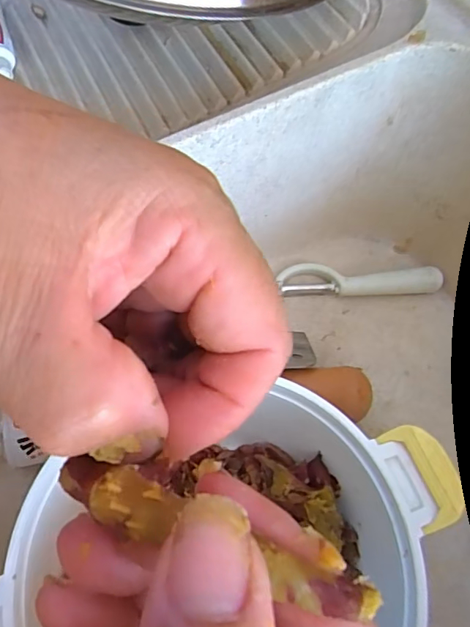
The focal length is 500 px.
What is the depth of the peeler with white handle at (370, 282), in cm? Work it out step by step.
Endpoints: (276, 279), (444, 279)
Physical size ≈ 15.6 cm
Size in pixels = 444 − 276 = 168 px
Depth = focal length × physical size ÷ size in pixels = 500 × 15.6 ÷ 168 = 46.4 cm
